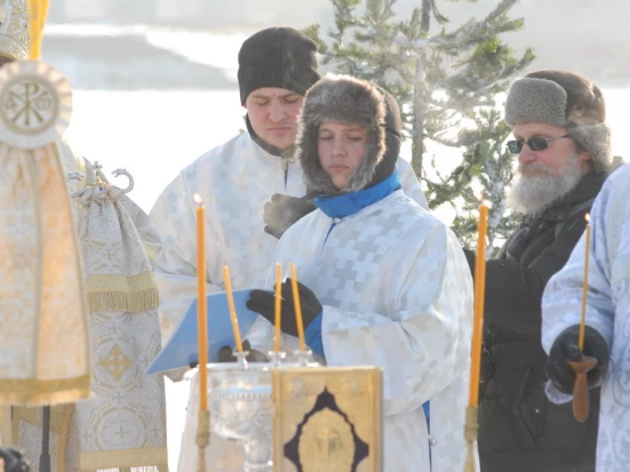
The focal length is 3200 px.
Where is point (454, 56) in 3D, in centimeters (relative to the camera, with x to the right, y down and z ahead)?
(117, -150, 2676)

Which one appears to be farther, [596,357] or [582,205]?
[582,205]

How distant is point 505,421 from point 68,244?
16.5ft

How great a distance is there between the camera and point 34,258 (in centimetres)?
624

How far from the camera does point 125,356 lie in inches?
475

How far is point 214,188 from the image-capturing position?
12.5m

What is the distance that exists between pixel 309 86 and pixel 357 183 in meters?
2.32

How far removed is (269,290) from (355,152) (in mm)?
939

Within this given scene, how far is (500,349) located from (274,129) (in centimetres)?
137

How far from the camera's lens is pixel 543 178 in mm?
11585

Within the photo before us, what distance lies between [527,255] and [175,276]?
1.41 m

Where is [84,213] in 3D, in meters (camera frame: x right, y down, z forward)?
(-0.87, -0.09, 12.09)

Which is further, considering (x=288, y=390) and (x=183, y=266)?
(x=183, y=266)

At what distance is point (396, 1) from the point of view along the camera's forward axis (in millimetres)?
26922

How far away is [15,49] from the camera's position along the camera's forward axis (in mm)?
12063

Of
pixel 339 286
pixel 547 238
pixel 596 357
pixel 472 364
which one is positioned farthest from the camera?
pixel 547 238

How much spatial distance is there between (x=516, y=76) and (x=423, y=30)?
124 centimetres

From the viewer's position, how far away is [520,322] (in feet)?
35.9

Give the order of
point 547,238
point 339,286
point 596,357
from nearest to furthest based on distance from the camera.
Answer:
point 596,357, point 339,286, point 547,238

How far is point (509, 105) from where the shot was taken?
38.7 ft

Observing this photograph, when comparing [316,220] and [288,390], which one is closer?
[288,390]

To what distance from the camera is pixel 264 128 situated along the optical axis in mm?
12188

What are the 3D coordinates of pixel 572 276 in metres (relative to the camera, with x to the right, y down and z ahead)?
(0.66, 0.10, 8.19)
